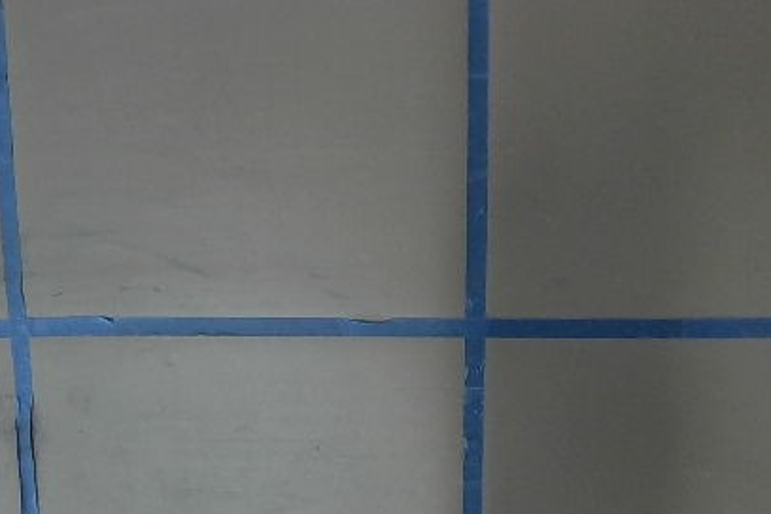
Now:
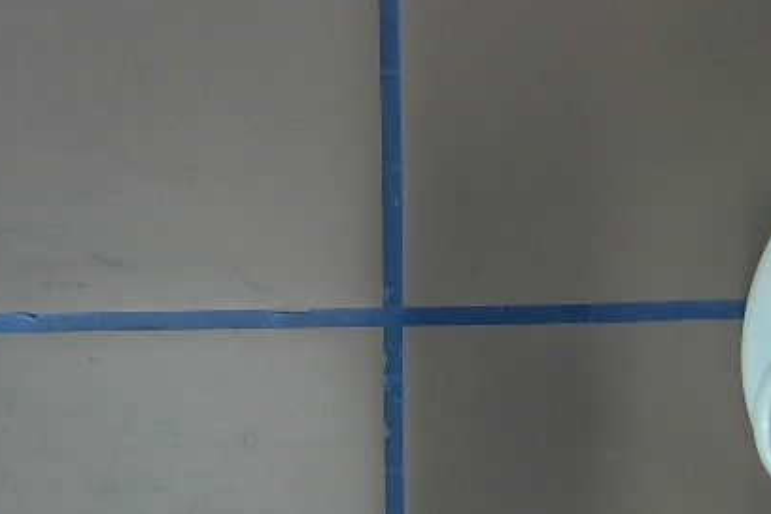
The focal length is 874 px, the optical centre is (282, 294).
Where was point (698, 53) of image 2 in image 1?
out of view
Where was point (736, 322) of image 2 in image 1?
out of view
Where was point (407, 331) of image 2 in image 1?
[489, 343]
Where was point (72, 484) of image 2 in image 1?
[145, 488]
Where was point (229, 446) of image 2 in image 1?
[303, 455]
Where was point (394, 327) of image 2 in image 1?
[475, 338]
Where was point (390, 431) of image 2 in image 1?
[469, 445]
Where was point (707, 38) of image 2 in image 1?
out of view
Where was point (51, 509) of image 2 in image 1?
[124, 512]
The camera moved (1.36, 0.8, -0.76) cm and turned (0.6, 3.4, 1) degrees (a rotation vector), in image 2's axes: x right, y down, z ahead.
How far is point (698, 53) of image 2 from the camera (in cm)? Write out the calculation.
Same point in image 1: out of view, so can't triangulate
Estimated depth ≈ 41.7 cm
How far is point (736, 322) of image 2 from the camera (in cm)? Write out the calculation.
Same point in image 1: out of view, so can't triangulate
Estimated depth ≈ 43.4 cm
